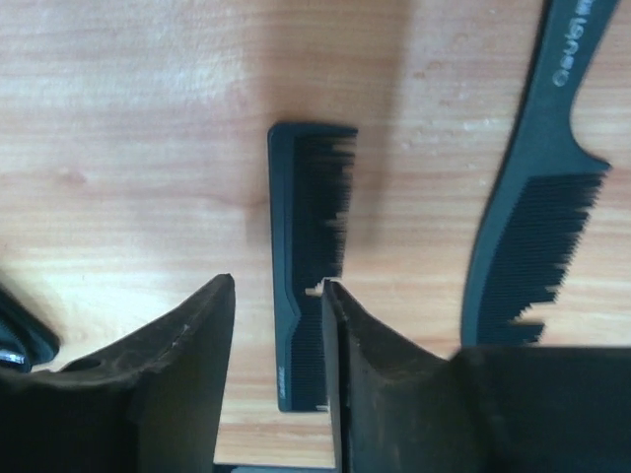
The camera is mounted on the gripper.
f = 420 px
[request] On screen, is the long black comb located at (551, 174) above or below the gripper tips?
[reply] above
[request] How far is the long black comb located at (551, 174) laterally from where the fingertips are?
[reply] 8.6 centimetres to the right
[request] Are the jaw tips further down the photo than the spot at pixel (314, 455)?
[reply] no
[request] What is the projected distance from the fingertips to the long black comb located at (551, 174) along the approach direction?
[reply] 1.6 centimetres
